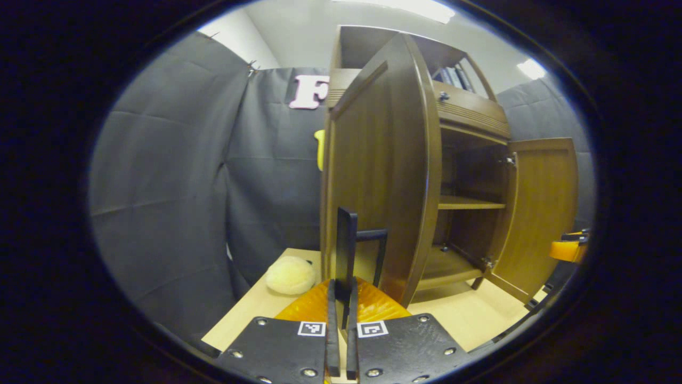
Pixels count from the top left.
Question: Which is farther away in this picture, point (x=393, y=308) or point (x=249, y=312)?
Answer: It would be point (x=249, y=312).

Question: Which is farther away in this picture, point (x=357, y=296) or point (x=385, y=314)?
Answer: It would be point (x=357, y=296).

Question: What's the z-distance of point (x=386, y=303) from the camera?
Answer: Somewhere near 3in.

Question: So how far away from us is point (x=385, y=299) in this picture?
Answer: Close to 4in.

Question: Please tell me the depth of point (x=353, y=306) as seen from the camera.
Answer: Looks like 3in.

